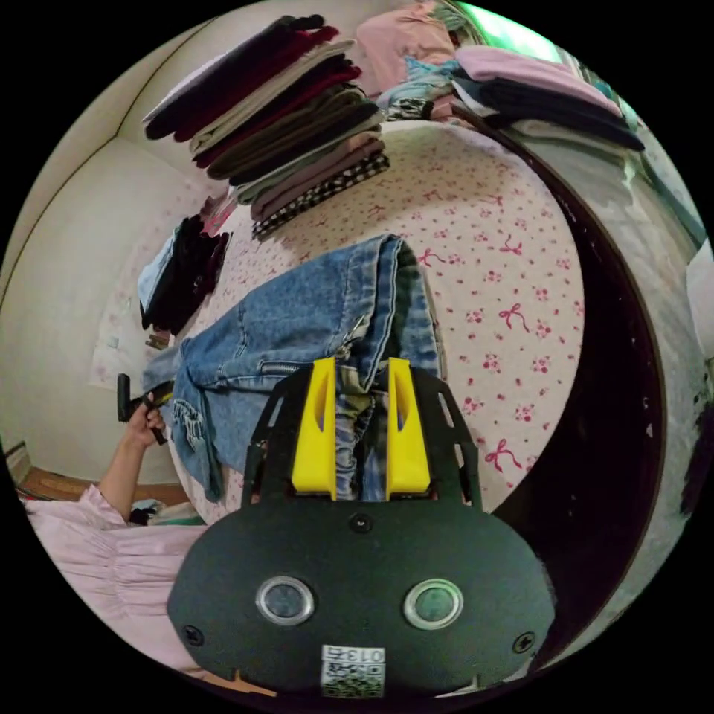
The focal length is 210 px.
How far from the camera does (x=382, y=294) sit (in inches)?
9.45

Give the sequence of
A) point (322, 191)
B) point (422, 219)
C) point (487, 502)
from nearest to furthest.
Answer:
point (487, 502), point (422, 219), point (322, 191)

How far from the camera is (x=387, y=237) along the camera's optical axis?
24.3cm

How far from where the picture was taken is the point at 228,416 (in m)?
0.339

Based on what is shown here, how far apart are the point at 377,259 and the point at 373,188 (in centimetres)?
29.1

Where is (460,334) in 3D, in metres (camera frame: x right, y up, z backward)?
(0.122, 0.035, -0.230)

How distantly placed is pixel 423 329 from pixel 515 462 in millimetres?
181

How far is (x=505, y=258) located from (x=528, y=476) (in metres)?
0.268

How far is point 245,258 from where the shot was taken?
0.572 meters

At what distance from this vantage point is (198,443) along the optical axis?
35.5 centimetres

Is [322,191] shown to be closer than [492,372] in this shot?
No

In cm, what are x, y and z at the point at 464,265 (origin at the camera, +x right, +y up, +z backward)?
(14.4, 13.2, -24.4)

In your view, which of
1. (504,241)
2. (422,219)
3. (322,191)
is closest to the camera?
(504,241)

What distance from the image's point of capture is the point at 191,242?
56.5cm

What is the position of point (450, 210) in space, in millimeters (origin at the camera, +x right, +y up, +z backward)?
(153, 254, -271)

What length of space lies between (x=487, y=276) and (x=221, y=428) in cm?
51.8

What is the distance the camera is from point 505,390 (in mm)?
193

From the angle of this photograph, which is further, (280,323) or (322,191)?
(322,191)

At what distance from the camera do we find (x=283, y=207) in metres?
0.458

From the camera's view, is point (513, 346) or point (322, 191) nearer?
point (513, 346)

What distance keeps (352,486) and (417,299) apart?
23.2 cm

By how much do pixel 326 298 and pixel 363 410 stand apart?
0.556ft

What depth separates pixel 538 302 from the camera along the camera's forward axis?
18.9 cm
